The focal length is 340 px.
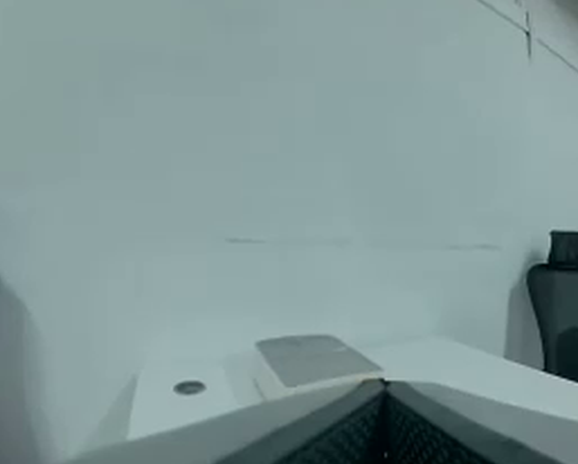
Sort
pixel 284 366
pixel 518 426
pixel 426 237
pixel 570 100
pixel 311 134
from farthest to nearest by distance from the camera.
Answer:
1. pixel 570 100
2. pixel 426 237
3. pixel 311 134
4. pixel 284 366
5. pixel 518 426

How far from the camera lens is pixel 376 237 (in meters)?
1.008

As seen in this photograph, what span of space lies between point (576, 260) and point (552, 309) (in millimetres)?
282

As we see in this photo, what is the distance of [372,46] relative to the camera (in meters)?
0.998

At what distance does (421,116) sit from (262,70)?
556 millimetres

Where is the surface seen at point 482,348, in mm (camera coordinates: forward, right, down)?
(1159, 743, 478)

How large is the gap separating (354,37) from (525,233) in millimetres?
1091

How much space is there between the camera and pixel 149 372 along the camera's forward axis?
0.791m

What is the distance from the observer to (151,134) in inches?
32.13

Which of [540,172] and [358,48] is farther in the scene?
[540,172]

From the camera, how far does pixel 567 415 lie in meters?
0.467

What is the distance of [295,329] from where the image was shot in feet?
3.041

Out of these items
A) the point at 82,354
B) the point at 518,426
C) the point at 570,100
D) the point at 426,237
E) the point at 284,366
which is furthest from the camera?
the point at 570,100

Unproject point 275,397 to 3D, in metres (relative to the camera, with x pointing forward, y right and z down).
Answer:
(0.610, -0.035, 0.305)

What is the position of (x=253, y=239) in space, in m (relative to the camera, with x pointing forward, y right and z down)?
(0.895, -0.093, 0.020)

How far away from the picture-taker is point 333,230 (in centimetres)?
96.4

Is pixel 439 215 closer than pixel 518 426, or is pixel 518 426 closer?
pixel 518 426

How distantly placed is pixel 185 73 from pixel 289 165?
358mm

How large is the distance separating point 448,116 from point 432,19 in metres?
0.400

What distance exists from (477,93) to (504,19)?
1.757 ft

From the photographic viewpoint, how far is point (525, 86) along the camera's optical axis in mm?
1264

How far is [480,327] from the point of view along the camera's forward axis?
115.7 centimetres

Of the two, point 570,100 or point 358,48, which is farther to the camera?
point 570,100
